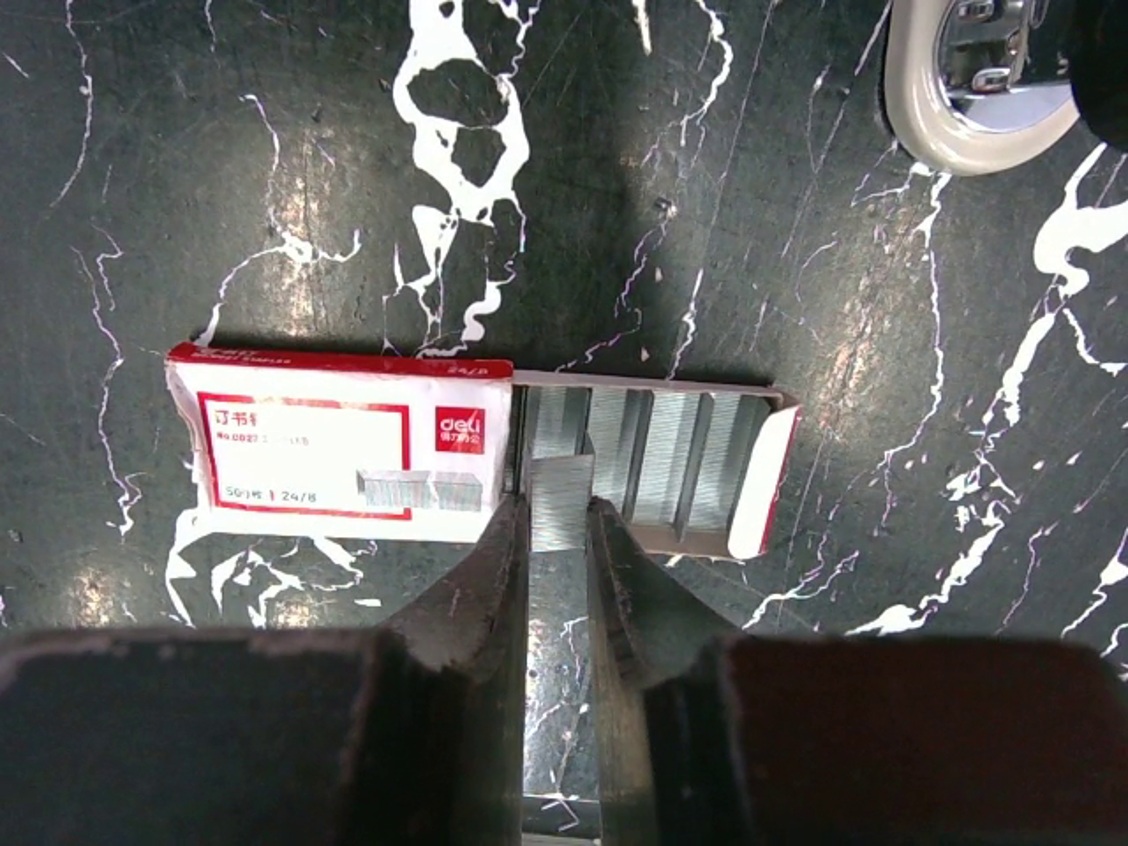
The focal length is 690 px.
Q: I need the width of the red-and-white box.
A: About 39 mm.
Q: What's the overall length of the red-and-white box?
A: About 64 mm.
